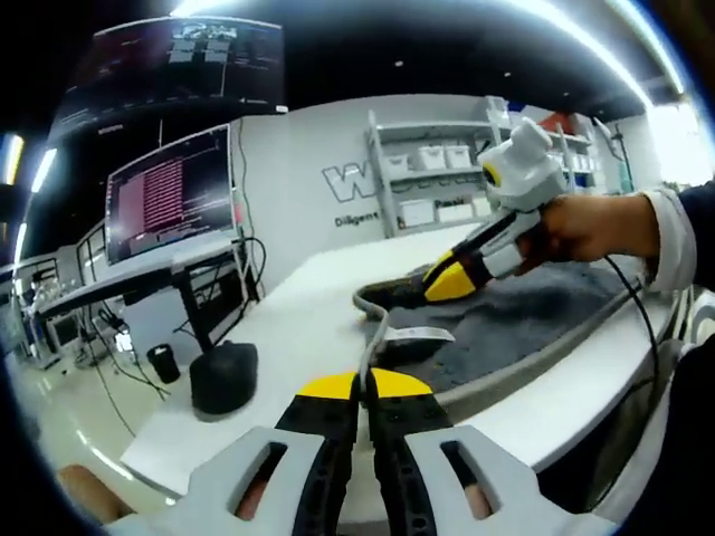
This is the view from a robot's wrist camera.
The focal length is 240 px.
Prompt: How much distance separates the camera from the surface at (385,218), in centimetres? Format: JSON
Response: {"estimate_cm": 279.2}

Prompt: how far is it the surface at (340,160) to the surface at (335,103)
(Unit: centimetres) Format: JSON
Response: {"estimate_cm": 86.5}

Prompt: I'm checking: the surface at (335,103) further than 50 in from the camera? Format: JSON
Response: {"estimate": true}

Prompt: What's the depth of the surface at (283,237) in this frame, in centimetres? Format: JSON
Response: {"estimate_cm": 273.8}

